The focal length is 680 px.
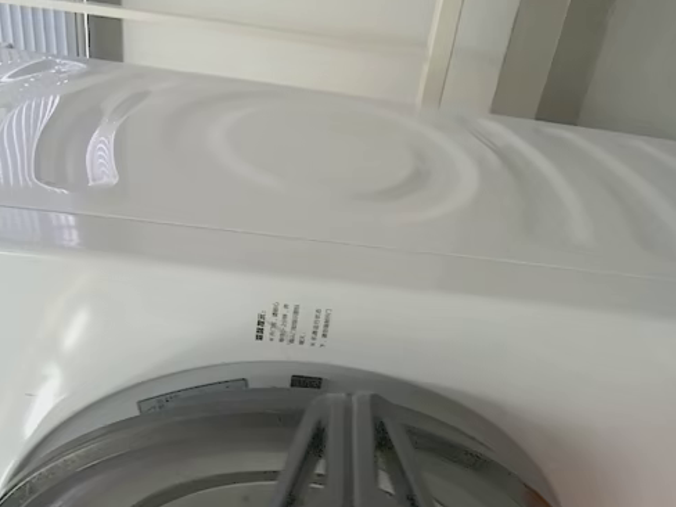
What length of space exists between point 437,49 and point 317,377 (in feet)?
2.875

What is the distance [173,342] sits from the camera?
41.1cm

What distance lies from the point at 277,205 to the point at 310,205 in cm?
2.4

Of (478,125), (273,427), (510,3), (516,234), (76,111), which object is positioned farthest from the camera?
(510,3)

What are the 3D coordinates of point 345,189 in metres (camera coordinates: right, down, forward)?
(0.004, -0.046, 0.507)

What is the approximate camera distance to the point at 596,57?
41.78 inches

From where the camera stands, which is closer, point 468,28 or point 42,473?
point 42,473

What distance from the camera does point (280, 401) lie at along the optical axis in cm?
38.5

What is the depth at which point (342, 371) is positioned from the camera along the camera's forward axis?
0.413 m

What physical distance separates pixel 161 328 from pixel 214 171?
142 mm

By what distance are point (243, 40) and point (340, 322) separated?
0.906 m

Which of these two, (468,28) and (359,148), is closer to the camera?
(359,148)

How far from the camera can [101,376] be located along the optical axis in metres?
0.421

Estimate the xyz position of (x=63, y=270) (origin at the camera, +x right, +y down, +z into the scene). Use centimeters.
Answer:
(-15.9, 1.1, 38.7)

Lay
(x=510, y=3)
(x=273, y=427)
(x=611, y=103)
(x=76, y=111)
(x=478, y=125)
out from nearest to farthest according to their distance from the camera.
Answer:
(x=273, y=427) < (x=76, y=111) < (x=478, y=125) < (x=611, y=103) < (x=510, y=3)

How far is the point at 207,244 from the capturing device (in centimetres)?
40.7

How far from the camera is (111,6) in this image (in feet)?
3.788

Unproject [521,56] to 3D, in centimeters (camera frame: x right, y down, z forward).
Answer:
(30.2, -32.5, 116.0)

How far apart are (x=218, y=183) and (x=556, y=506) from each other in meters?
0.315

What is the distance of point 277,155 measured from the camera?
542mm

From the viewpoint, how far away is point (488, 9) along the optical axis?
1171 mm

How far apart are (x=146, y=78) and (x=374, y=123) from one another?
0.220 meters
